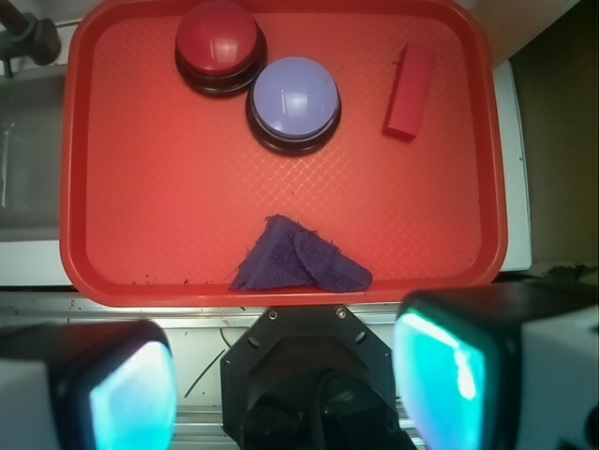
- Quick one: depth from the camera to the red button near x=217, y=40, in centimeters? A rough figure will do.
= 26
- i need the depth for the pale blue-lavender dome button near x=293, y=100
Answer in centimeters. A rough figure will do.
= 26
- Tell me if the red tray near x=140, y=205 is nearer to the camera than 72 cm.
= Yes.
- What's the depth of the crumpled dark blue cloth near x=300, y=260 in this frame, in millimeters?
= 274
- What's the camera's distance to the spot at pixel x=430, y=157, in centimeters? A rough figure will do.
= 30
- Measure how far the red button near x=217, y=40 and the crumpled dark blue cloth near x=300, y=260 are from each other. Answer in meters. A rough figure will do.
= 0.21
